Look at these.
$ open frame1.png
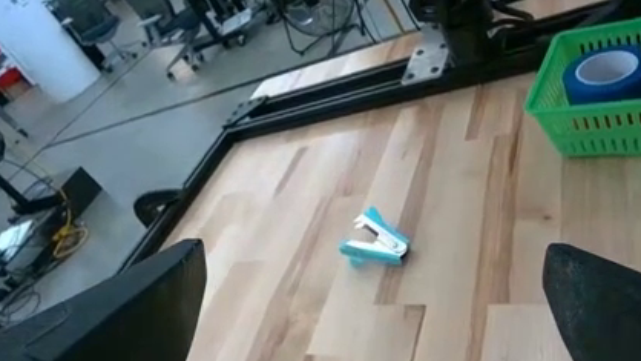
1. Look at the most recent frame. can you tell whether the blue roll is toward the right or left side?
right
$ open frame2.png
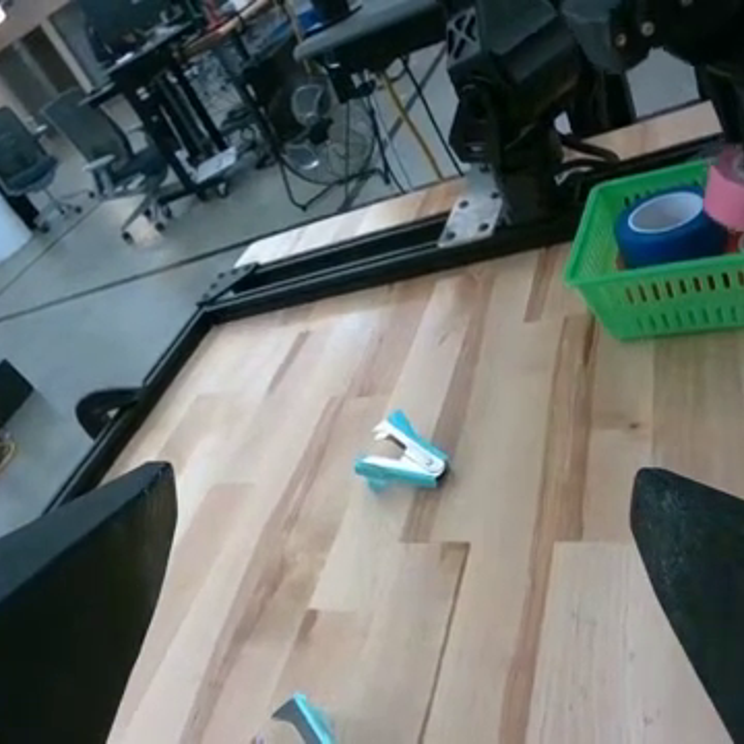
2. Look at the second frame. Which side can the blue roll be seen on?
right
